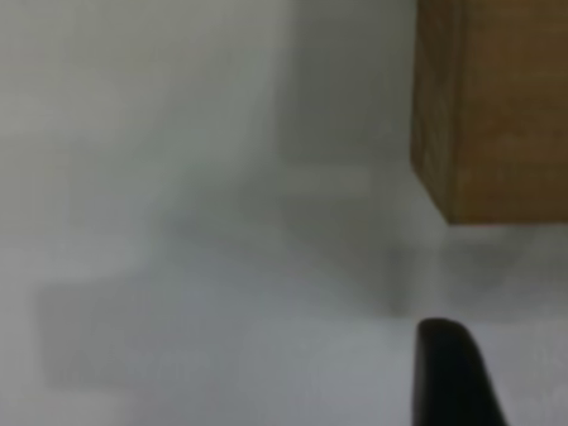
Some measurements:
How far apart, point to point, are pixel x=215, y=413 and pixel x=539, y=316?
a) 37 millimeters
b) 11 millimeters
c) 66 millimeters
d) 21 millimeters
c

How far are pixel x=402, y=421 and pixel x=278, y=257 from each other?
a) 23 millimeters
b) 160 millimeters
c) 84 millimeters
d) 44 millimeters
d

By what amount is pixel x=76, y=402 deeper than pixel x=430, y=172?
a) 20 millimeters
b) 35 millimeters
b

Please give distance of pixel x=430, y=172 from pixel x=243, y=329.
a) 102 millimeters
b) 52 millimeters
b

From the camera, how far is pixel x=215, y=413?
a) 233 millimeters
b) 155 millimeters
b

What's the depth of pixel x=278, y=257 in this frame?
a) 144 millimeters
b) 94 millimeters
a

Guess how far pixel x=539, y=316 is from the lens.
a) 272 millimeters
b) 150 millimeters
b

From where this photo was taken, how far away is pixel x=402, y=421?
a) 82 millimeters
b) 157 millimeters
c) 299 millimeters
b

